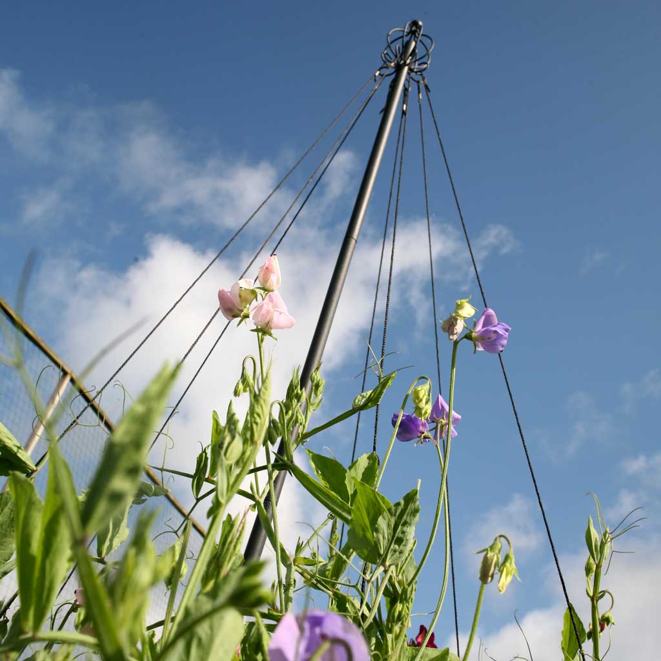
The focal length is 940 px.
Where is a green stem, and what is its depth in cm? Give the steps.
Position in the image: (447, 512)
Endpoints: (417, 660), (457, 339)
Apparent span = sqrt((457 - 417)**2 + (660 - 339)**2) = 323 px
Actual span ~ 20.4 cm
Depth = focal length * actual span / apparent span = 940 * 20.4 / 323 = 59.4 cm
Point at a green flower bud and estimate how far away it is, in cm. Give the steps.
Position in the image: (490, 561)
Endpoints: (484, 583), (497, 538)
Apparent span = sqrt((497 - 484)**2 + (583 - 538)**2) = 47 px
Actual span ~ 2.6 cm
Depth = focal length * actual span / apparent span = 940 * 2.6 / 47 = 52.0 cm
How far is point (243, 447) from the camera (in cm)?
39.3
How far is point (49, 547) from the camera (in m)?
0.345
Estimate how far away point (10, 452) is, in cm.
51.5
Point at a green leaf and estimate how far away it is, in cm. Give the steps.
Position in the image: (126, 456)
Endpoints: (88, 534), (168, 366)
Apparent span = sqrt((168 - 88)**2 + (534 - 366)**2) = 186 px
Actual span ~ 6.2 cm
Depth = focal length * actual span / apparent span = 940 * 6.2 / 186 = 31.3 cm
